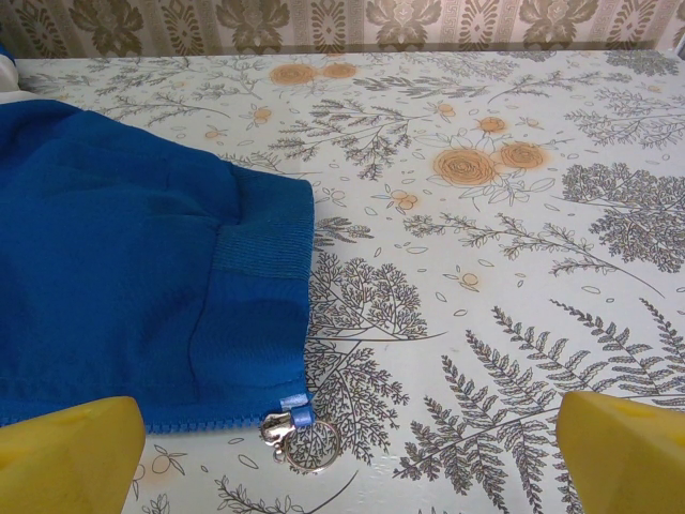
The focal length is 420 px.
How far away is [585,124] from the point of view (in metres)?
0.299

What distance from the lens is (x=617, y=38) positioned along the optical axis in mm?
395

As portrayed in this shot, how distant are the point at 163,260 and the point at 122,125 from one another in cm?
13.1

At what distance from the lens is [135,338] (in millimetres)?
159

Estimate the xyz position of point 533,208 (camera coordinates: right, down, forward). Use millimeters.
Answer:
(110, -28, 243)

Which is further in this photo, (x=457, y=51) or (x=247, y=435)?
(x=457, y=51)

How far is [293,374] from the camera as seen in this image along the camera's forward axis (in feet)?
0.517

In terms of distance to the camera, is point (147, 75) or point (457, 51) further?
point (457, 51)

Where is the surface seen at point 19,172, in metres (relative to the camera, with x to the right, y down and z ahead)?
(-0.163, -0.042, 0.207)

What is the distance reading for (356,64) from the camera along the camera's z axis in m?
0.369

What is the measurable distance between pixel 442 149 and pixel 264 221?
14.4 centimetres

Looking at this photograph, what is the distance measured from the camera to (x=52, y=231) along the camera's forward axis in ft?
0.601

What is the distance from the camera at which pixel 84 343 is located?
0.161m

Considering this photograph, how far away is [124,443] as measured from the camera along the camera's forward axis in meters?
0.087

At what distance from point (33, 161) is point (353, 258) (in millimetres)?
170

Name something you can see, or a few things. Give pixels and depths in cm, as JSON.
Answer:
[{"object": "table", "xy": [514, 269], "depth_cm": 21.4}]

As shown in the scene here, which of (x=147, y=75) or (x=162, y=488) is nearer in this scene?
(x=162, y=488)

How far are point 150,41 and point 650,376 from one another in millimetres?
478
